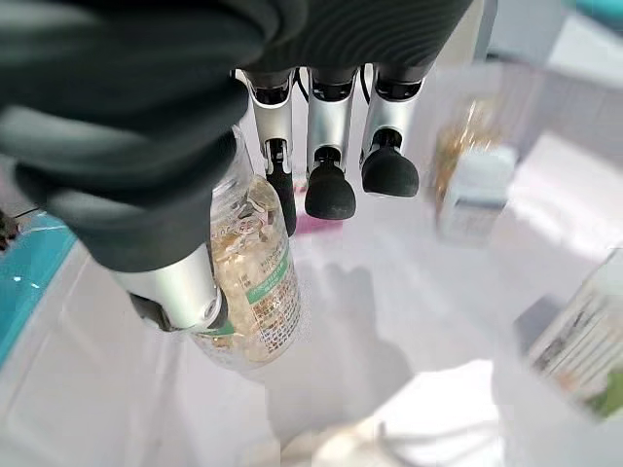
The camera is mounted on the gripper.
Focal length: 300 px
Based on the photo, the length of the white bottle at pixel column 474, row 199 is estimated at 8.1 centimetres.
